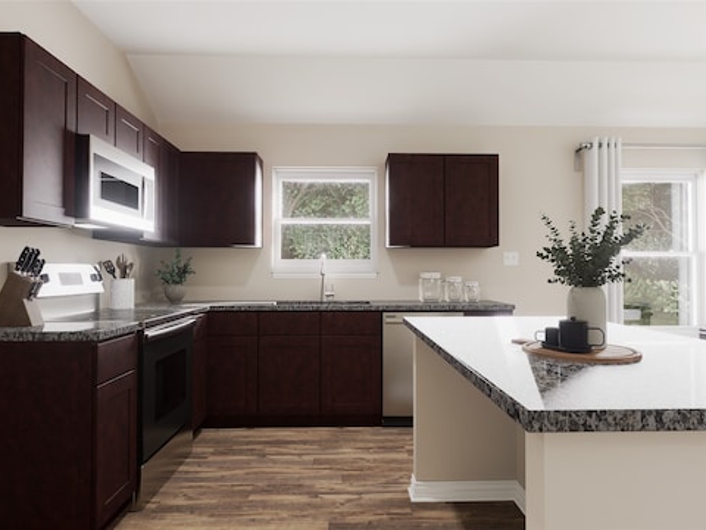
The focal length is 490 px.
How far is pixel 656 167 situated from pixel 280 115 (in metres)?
3.45

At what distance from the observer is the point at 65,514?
6.63ft

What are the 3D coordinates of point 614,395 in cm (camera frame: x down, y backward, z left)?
(27, -100, -53)

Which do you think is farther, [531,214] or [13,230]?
[531,214]

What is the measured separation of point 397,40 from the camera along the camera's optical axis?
11.8 feet

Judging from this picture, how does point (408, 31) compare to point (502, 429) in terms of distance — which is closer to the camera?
point (502, 429)

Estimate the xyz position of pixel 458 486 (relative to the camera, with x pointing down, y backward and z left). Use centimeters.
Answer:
(111, -246, -53)

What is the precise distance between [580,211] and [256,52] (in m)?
3.10

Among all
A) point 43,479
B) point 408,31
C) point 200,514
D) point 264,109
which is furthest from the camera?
point 264,109

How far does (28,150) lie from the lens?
2.05 metres

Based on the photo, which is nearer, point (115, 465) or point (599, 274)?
point (599, 274)

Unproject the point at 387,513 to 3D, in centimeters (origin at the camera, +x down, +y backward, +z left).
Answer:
(119, -236, -17)

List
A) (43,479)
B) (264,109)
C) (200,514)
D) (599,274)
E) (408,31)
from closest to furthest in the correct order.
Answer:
1. (599,274)
2. (43,479)
3. (200,514)
4. (408,31)
5. (264,109)

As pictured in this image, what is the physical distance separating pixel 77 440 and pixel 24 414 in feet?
0.76

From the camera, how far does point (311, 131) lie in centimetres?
441

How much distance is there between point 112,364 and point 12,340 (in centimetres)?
38

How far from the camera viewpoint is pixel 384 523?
7.40 ft

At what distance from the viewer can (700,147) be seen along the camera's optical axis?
4.43m

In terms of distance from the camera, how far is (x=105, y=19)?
3320 millimetres

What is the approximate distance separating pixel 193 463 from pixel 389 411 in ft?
4.70

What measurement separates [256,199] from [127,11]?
1559 mm

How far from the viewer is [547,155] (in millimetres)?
4450

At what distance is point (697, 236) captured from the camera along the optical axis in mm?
4557
